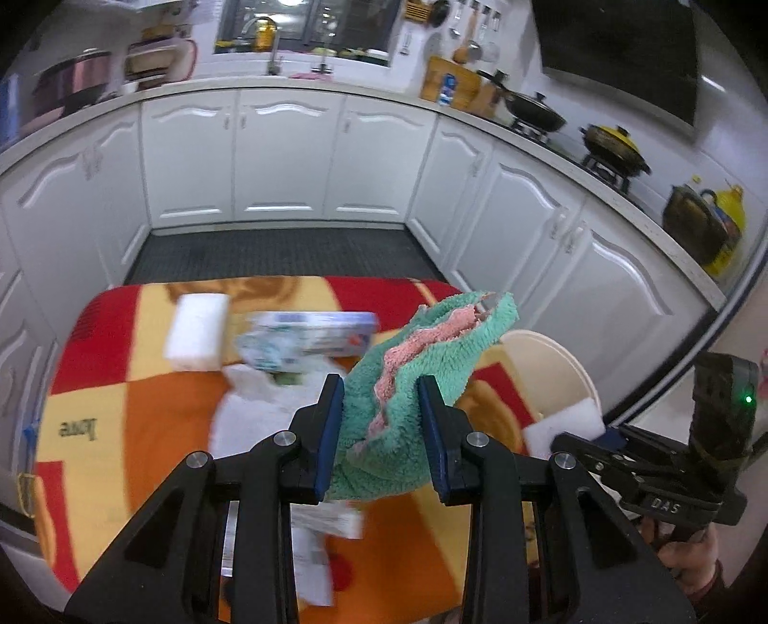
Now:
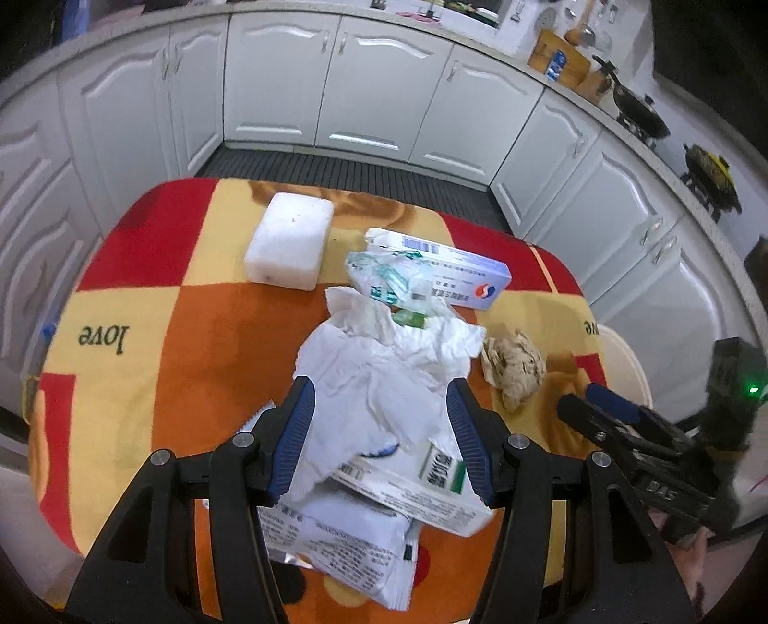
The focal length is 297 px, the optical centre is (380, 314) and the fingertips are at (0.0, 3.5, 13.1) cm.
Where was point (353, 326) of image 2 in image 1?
[248, 394]
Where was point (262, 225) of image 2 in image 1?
[176, 324]
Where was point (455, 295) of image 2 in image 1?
[333, 349]
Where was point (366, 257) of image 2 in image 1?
[249, 337]
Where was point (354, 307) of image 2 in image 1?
[244, 379]
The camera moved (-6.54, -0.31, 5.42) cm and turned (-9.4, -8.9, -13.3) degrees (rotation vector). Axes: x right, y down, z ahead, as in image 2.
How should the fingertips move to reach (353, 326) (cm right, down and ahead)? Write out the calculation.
Match in image 1: (248, 394)
Lens distortion: too large to triangulate
Depth ≈ 20.0 cm
Right of the camera = (x - centre x) · depth / focal length = (353 - 380) · 20.0 / 297 = -1.8 cm
Down from the camera = (y - centre y) · depth / focal length = (326 - 314) · 20.0 / 297 = 0.8 cm
Offset = (right, down, depth) - fingertips = (-1.8, 0.8, 20.0) - (0.0, 3.5, 13.1) = (-1.8, -2.7, 6.9) cm
Between the fingers? no
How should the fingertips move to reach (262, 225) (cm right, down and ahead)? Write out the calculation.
Match in image 1: (176, 324)
Lens distortion: too large to triangulate
Depth ≈ 21.5 cm
Right of the camera ≈ -9.3 cm
Down from the camera ≈ -7.0 cm
Offset = (right, down, depth) - fingertips = (-9.3, -7.0, 21.5) - (0.0, 3.5, 13.1) = (-9.3, -10.5, 8.4) cm
Between the fingers? no
